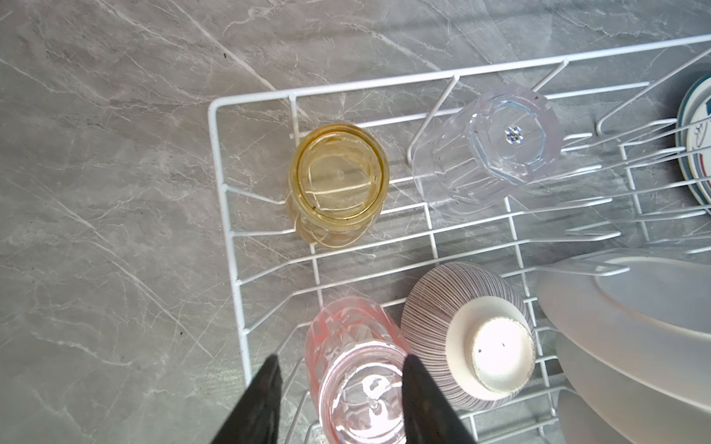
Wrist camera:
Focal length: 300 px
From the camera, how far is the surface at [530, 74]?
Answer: The depth is 0.339 m.
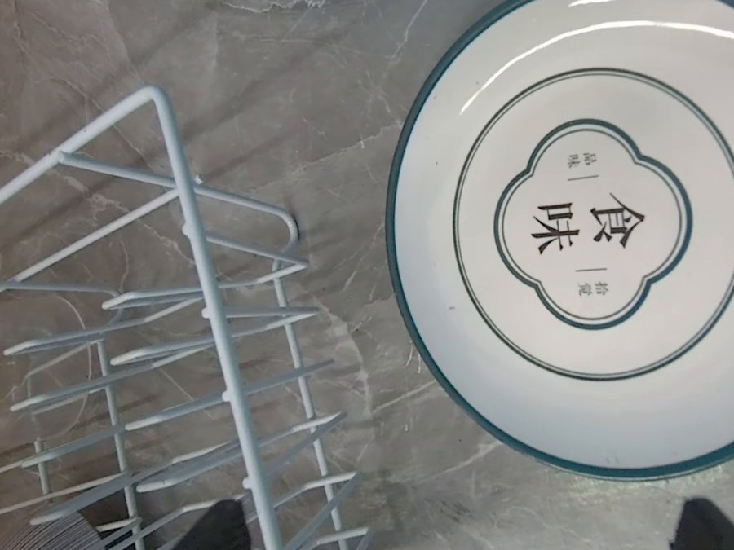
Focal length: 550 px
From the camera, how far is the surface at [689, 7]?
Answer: The depth is 0.168 m.
